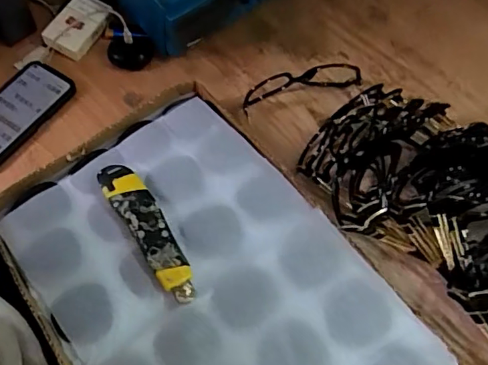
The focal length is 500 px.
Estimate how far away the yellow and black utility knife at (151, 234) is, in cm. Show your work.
Edge pixels: (109, 166), (193, 299)
Actual span across the view ≈ 15.4 cm
Apparent span = √((193 − 109)² + (299 − 166)²) = 157 px
Depth = focal length × actual span ÷ apparent span = 500 × 15.4 ÷ 157 = 49.0 cm
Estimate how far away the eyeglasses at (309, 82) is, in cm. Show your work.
Edge pixels: (242, 101), (360, 70)
Actual span across the view ≈ 14.6 cm
Apparent span = √((360 − 242)² + (101 − 70)²) = 122 px
Depth = focal length × actual span ÷ apparent span = 500 × 14.6 ÷ 122 = 59.8 cm
